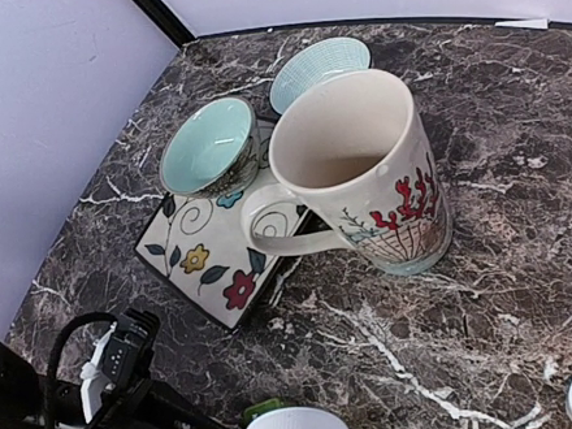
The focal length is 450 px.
- Point (260, 299) and point (196, 33): how much farther off is the second one, in cm? Write numbers in words.
- Forty-one centimetres.
- depth check: point (490, 82) vs point (373, 377), which is farther
- Point (490, 82).
- How far is point (224, 195) from me, looking through this camera, in cm? Write numbers in words.
- Forty-four centimetres.
- Please compare point (189, 187) and point (252, 70) and say which is nearer to the camera.
- Point (189, 187).
- If I drew a straight line from point (224, 195) to point (196, 33), how long would it be, in cm? Write numbers in words.
- Fifty-one centimetres.
- How far from point (260, 299) is point (252, 70), in cm? Write numbers in words.
- Thirty-five centimetres.
